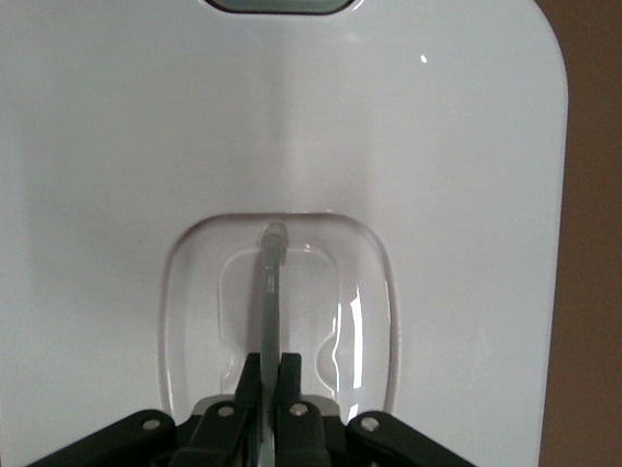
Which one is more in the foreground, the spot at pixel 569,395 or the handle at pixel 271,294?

handle at pixel 271,294

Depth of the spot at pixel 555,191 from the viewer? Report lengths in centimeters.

19.0

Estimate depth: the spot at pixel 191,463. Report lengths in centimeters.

8.9

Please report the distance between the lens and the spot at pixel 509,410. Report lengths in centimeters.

20.4

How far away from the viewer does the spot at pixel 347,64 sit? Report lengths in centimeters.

15.9

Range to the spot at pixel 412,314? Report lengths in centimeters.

17.8

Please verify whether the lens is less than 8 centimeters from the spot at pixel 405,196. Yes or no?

No

